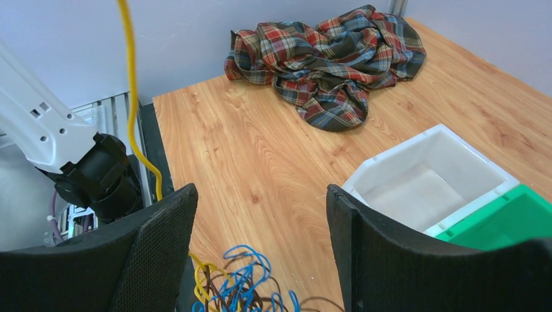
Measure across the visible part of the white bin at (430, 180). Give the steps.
Real size ≈ 12.2 cm
Edges: (404, 142), (454, 223)
Size in pixels = √((454 − 404)² + (223 − 142)²) = 95 px
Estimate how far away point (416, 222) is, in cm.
39.4
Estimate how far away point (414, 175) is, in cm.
44.2
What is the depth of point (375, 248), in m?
0.080
